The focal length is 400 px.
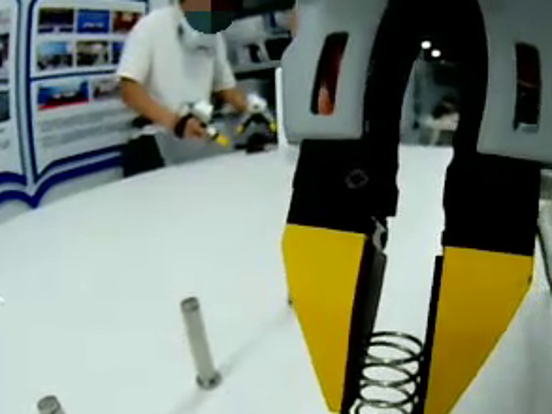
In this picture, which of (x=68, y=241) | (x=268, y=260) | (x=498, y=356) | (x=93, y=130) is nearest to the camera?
(x=498, y=356)

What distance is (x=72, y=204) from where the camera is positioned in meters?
0.962

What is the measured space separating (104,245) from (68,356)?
304mm

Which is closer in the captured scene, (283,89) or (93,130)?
(283,89)

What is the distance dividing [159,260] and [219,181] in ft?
1.754

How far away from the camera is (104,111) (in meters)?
2.457

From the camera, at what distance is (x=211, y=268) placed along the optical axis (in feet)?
1.413

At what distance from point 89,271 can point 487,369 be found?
0.450 m

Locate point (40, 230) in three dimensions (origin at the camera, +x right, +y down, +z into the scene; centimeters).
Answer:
(-49.7, 2.3, 73.4)

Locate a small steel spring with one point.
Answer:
(385, 411)

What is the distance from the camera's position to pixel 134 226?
65.1cm

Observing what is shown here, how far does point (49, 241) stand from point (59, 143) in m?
1.876

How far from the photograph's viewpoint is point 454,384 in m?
0.075

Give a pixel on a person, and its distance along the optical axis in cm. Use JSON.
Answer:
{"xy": [191, 55], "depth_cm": 149.2}

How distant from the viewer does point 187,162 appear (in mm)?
1498

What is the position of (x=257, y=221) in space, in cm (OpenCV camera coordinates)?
(-2.8, 2.0, 59.5)

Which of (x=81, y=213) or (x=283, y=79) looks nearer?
(x=283, y=79)

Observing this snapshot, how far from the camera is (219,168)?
124.2 cm

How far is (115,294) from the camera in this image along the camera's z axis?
0.389 meters
